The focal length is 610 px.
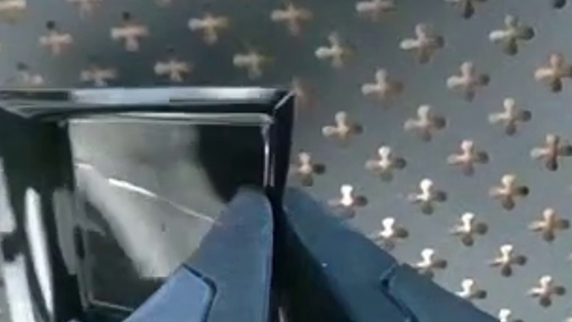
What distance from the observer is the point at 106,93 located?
0.120 metres

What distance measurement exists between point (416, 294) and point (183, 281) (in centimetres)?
2.7

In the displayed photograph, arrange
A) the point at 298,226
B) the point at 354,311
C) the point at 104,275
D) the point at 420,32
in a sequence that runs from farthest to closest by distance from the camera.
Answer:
the point at 104,275 → the point at 420,32 → the point at 298,226 → the point at 354,311

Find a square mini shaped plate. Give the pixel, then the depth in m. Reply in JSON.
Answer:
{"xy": [127, 204], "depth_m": 0.129}

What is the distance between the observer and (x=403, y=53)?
0.119 m

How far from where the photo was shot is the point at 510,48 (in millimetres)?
117

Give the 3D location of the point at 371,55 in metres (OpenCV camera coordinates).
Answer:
(0.016, -0.020, 0.119)

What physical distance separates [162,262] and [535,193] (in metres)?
0.079

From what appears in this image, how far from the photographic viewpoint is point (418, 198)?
0.431 ft

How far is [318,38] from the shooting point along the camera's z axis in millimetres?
118

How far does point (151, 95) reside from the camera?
11.9cm

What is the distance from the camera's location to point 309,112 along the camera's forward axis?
124mm

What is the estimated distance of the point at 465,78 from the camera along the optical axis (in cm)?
12.0

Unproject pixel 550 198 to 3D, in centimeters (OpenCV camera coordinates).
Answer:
(5.3, 0.7, 12.9)

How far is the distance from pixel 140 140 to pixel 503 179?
74 millimetres

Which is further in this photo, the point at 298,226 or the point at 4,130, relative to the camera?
the point at 4,130

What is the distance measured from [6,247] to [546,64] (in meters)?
0.116

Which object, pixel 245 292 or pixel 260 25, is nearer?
pixel 245 292
